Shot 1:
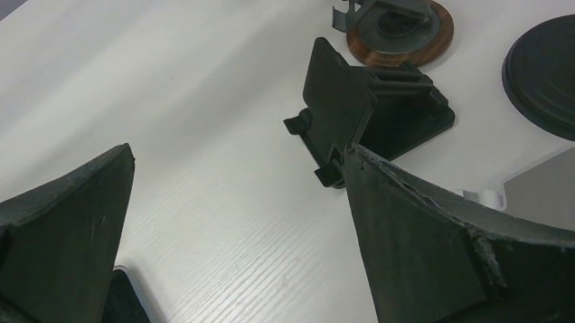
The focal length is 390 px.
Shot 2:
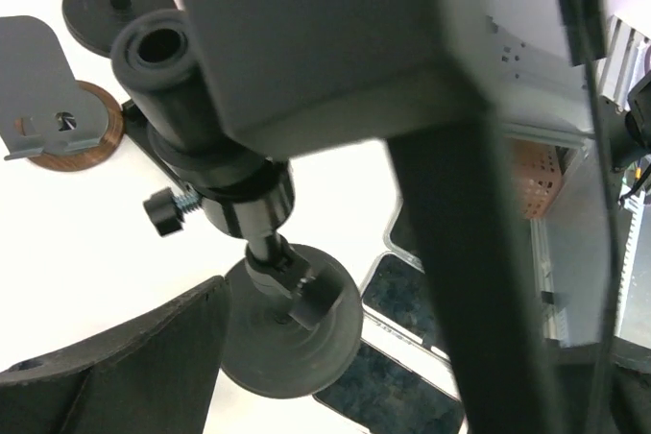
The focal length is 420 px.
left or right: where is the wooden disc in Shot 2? Left
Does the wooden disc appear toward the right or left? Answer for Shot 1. Right
